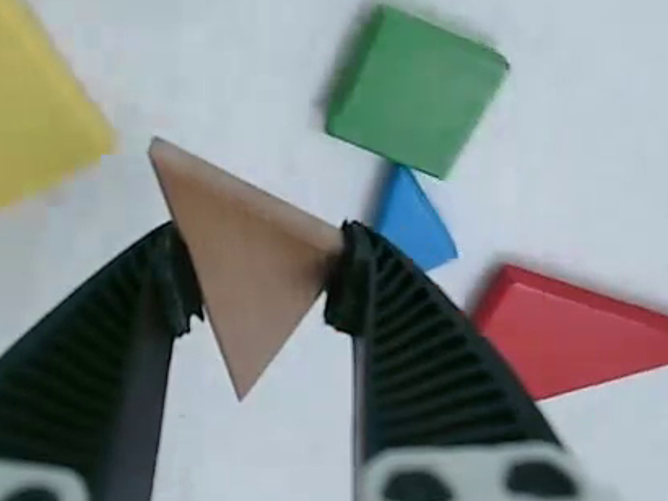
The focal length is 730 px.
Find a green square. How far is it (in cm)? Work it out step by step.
Location: (416, 85)
Edge pixels: (387, 158), (442, 29)
Size in pixels = √((442 - 387)² + (158 - 29)²) = 140 px
Physical size ≈ 3.6 cm
Distance = focal length · physical size / size in pixels = 730 · 3.6 / 140 = 18.8 cm
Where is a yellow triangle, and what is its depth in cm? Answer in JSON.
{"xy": [17, 126], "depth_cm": 19.7}
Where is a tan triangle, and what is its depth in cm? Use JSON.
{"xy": [241, 272], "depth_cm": 12.7}
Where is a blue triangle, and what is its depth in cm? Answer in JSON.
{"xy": [410, 223], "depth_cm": 20.3}
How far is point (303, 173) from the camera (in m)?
0.204
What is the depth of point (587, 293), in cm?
21.4
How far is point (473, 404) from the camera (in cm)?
9.0
